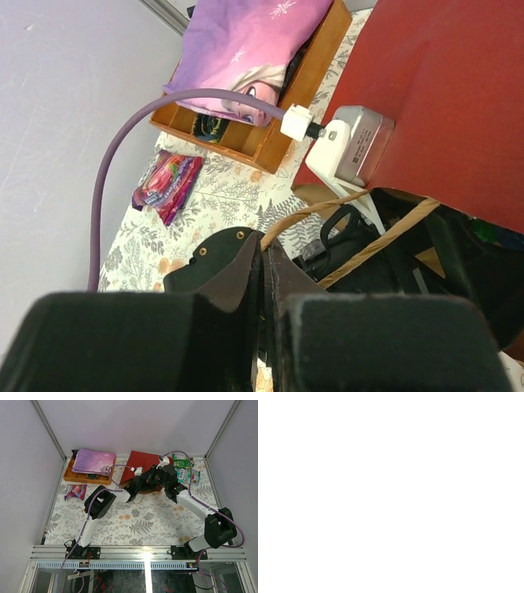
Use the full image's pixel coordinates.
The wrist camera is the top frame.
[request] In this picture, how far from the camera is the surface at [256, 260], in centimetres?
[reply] 10.6
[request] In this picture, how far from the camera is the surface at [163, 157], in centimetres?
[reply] 61.5
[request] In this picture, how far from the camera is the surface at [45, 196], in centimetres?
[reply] 63.4
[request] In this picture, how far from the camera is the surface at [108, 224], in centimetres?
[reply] 73.3
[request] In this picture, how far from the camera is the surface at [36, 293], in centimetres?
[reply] 66.2
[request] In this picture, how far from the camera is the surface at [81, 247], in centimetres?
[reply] 70.3
